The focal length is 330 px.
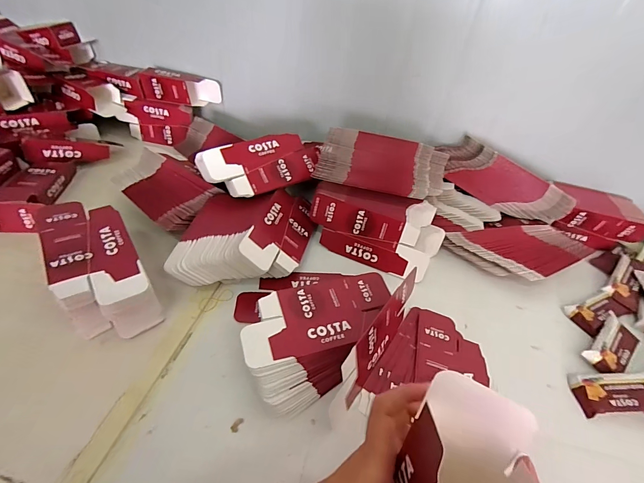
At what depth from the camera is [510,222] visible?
58.7 centimetres

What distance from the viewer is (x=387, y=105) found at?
2.179ft

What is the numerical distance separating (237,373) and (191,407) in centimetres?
6.1

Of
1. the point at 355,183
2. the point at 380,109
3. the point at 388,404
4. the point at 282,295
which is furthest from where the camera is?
the point at 380,109

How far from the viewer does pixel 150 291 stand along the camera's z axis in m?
0.434

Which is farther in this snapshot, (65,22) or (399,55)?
(65,22)

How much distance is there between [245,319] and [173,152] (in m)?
0.396

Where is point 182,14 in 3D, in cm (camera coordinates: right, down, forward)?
(-30.6, -49.9, 70.7)

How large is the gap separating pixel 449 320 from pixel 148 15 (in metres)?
0.894

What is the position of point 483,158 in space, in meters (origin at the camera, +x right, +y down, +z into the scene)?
(0.299, -0.153, 0.596)

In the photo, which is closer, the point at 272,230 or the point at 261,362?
the point at 261,362

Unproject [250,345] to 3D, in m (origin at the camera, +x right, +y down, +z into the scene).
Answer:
(-0.086, 0.126, 0.401)

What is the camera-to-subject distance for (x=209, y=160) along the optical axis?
55.5 centimetres

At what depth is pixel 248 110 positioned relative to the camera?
771 millimetres

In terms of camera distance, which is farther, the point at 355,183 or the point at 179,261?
the point at 355,183

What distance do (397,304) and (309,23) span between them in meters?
0.573

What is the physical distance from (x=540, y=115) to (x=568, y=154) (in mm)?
137

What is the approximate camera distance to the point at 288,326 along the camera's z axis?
426mm

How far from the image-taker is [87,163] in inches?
26.58

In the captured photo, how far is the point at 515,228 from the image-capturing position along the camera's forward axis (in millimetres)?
575

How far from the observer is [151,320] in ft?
1.484

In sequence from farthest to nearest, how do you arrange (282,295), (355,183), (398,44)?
(398,44)
(355,183)
(282,295)

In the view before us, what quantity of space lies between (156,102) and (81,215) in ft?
1.177
